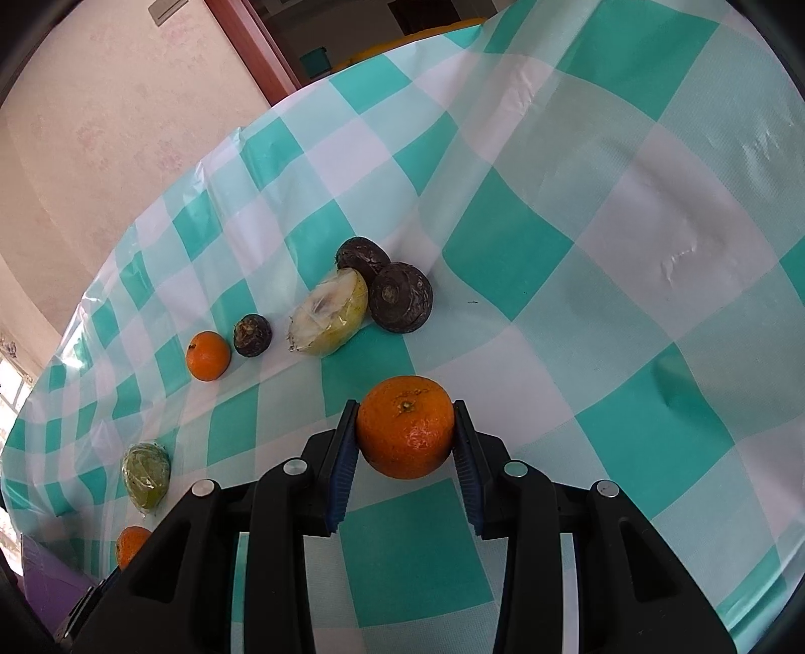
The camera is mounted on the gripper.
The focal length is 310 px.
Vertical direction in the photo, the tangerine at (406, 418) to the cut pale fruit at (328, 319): up.
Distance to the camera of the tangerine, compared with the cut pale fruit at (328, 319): closer.
